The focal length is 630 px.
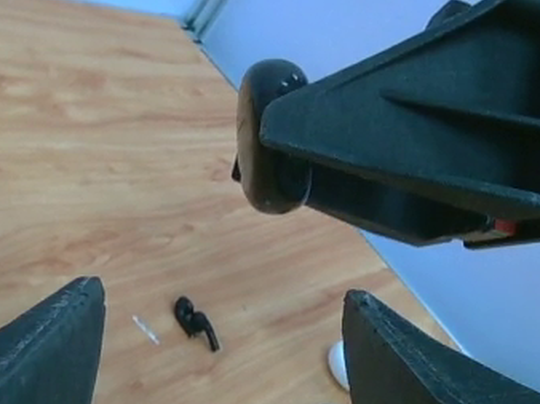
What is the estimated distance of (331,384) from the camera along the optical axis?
51.5 centimetres

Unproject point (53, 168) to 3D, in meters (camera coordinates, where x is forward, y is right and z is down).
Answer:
(0.488, -0.173, -0.027)

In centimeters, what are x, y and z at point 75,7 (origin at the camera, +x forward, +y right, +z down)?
(70.9, -22.4, -22.4)

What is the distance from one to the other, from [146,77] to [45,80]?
0.149 m

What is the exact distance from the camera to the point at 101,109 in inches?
23.33

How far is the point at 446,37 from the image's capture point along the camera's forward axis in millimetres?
183

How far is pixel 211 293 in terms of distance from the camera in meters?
0.501

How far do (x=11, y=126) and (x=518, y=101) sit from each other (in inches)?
16.45

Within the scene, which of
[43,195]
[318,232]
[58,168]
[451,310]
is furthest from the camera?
[451,310]

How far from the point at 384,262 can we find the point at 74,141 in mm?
384

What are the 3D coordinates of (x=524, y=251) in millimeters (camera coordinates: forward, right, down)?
(750, 297, 58)

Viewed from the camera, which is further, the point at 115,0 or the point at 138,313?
the point at 115,0

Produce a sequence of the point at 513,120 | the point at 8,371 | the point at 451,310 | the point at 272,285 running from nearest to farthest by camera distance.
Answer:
the point at 8,371, the point at 513,120, the point at 272,285, the point at 451,310

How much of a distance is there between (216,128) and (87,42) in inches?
6.67

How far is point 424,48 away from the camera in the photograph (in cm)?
18.2

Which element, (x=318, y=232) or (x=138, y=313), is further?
(x=318, y=232)

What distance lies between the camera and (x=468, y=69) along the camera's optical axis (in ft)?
0.603

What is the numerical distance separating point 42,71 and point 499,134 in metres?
0.494

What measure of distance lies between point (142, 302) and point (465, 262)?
1.569ft

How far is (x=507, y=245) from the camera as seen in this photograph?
0.713 ft

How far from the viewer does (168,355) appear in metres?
0.425

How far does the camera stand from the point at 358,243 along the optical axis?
0.734 m

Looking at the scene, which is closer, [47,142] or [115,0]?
[47,142]
